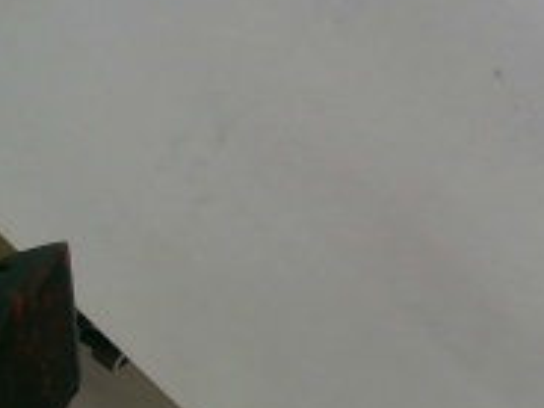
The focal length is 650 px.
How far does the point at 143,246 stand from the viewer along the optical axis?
27.3cm

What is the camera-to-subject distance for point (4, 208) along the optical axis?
0.284 metres

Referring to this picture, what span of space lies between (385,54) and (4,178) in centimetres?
17.2

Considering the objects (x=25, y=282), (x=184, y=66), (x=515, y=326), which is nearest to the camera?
(x=25, y=282)

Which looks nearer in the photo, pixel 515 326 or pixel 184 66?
pixel 515 326

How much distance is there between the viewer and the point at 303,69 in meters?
0.266

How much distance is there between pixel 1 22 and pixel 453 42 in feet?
0.637

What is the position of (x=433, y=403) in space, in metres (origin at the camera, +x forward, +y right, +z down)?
(0.252, 0.065, 0.080)

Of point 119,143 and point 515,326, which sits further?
point 119,143

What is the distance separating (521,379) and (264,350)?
103mm

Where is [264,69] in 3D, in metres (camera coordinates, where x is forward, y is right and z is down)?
(0.268, -0.003, -0.055)

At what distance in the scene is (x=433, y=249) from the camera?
254mm

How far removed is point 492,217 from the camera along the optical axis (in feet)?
0.825

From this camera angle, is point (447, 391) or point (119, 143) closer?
point (447, 391)

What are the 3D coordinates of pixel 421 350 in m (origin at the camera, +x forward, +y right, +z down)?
(0.254, 0.060, 0.059)

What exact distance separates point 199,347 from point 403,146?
4.64 inches

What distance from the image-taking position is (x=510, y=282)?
249 mm

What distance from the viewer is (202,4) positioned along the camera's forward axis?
0.274m

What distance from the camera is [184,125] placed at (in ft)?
0.895

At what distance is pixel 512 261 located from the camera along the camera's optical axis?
0.819 ft

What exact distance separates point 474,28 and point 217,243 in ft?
0.443

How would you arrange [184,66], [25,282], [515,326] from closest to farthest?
[25,282]
[515,326]
[184,66]

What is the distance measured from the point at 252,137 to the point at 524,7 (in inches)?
4.69
